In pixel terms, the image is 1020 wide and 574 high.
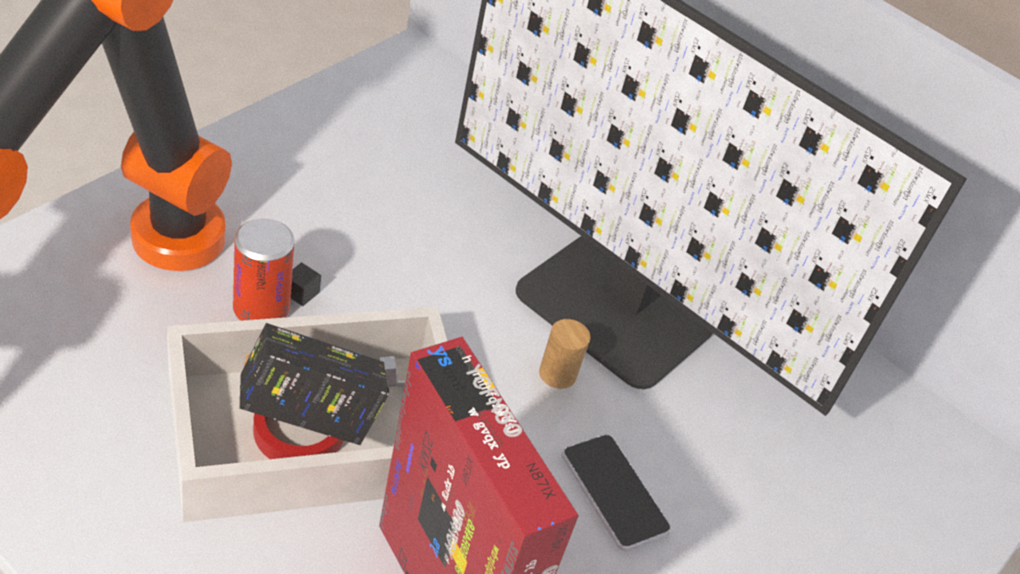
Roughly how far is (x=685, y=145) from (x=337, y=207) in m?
0.491

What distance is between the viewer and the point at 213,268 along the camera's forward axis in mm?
1517

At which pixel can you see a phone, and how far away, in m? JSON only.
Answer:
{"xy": [616, 492], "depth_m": 1.385}

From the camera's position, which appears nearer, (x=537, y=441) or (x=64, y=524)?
(x=64, y=524)

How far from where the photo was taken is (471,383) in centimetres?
109.4

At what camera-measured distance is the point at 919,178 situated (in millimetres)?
1194

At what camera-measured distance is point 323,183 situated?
65.02 inches

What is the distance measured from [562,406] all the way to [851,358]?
0.333 m

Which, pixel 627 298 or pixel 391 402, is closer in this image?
pixel 391 402

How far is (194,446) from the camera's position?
4.384 ft

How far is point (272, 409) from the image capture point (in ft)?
4.148

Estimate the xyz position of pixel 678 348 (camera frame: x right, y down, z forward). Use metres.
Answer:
(0.208, 0.076, 1.547)

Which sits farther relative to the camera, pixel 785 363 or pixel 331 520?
pixel 785 363

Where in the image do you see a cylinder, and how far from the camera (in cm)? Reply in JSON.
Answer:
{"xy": [564, 353], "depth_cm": 143.7}

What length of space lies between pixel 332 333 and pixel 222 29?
1.767 m

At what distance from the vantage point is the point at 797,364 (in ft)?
4.641

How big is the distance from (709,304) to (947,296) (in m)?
0.296

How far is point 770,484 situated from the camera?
1.441 metres

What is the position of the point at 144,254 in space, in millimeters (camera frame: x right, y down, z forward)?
(-435, -38, 1491)
